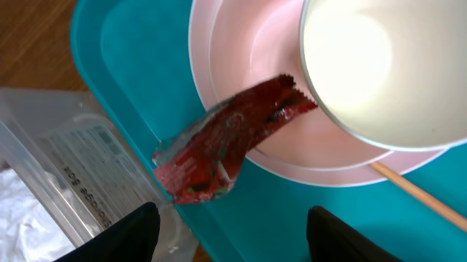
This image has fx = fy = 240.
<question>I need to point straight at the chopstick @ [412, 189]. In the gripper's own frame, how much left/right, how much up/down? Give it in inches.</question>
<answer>Move the gripper 4.2 in right and 0.8 in down.</answer>
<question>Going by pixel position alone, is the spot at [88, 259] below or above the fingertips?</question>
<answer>The spot at [88, 259] appears below the fingertips in the camera image.</answer>
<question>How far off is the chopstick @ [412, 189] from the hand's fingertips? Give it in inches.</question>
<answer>About 4.6 in.</answer>
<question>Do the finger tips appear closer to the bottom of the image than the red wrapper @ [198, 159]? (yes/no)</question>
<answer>Yes.</answer>
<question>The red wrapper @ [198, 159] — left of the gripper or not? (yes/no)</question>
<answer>Yes.</answer>
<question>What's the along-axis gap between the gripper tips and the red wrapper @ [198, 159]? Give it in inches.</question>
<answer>The red wrapper @ [198, 159]: 1.8 in.</answer>
